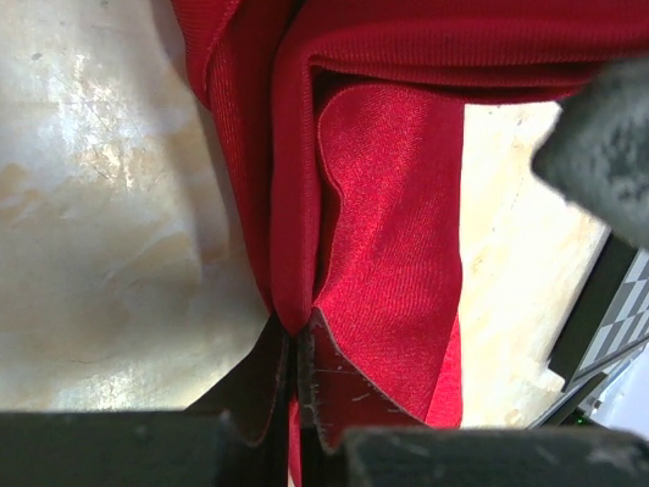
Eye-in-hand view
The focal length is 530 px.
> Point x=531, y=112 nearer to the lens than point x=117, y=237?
No.
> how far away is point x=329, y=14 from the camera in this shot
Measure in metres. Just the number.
0.098
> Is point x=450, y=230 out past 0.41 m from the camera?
No.
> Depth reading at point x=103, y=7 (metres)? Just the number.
0.086
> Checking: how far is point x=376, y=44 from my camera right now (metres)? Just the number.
0.093
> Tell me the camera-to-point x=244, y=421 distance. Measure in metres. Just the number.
0.073
